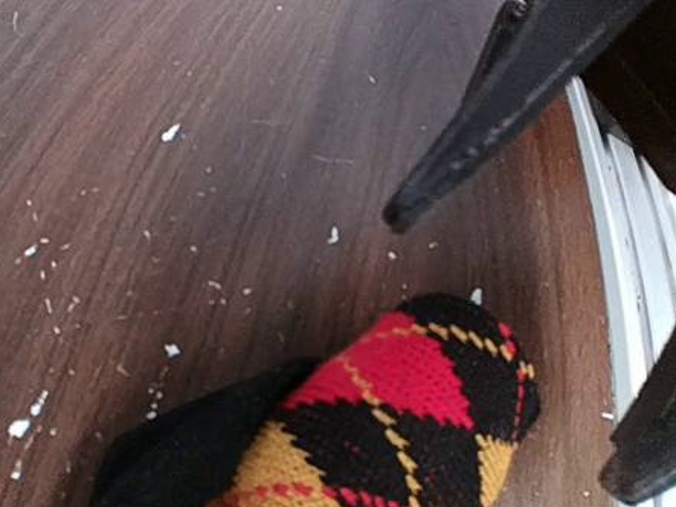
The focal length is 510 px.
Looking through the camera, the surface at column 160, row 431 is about 9.2cm away.
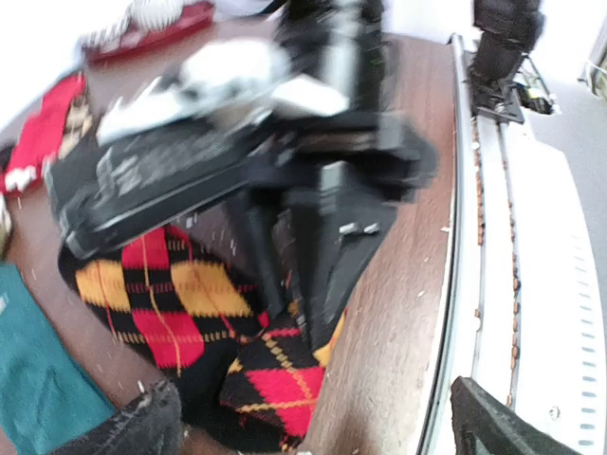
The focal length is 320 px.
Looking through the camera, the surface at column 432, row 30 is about 49.3cm away.
